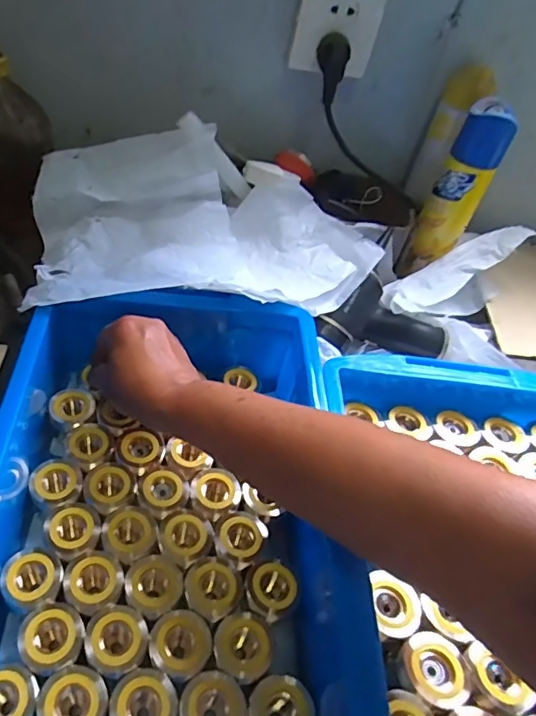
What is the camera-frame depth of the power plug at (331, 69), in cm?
56.7
